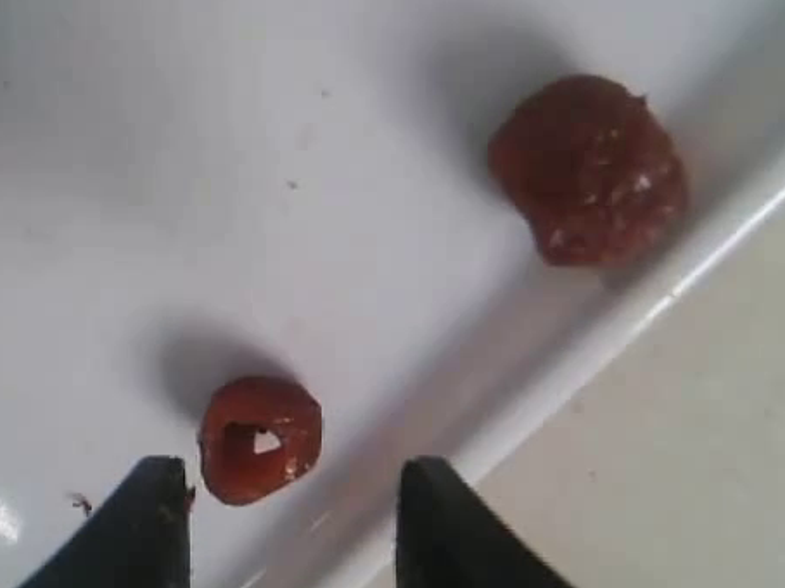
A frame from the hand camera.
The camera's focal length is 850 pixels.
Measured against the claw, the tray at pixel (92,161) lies left.
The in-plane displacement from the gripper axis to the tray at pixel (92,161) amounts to 0.035 m left and 0.038 m up.
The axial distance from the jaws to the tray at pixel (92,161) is 0.054 m.
